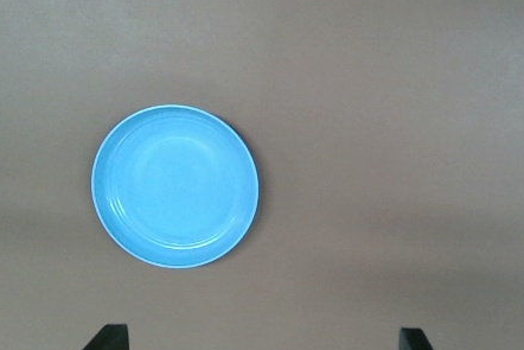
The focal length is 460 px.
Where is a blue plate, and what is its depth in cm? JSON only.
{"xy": [174, 178], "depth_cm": 56.0}
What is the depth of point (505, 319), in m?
0.60
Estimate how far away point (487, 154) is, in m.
0.57
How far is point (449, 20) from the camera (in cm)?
54.5
